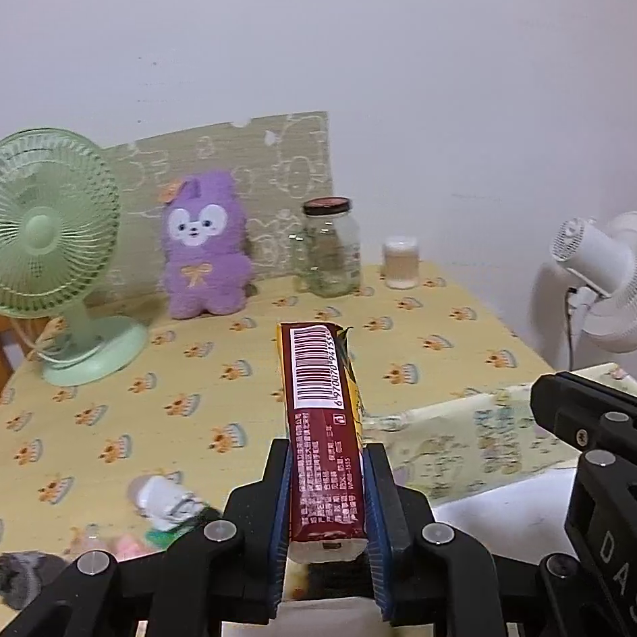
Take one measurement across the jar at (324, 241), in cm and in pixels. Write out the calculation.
Real span ≈ 15.0 cm
Endpoints: (318, 197), (333, 297)
Apparent span = √((333 − 318)² + (297 − 197)²) = 101 px
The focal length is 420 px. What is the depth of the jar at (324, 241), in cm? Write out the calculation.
Depth = focal length × real span ÷ apparent span = 420 × 15.0 ÷ 101 = 62.4 cm
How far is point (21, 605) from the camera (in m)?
0.17
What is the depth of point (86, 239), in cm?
40.4
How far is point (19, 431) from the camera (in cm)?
39.5
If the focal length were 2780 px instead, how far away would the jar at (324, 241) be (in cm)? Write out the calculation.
Depth = focal length × real span ÷ apparent span = 2780 × 15.0 ÷ 101 = 412.9 cm
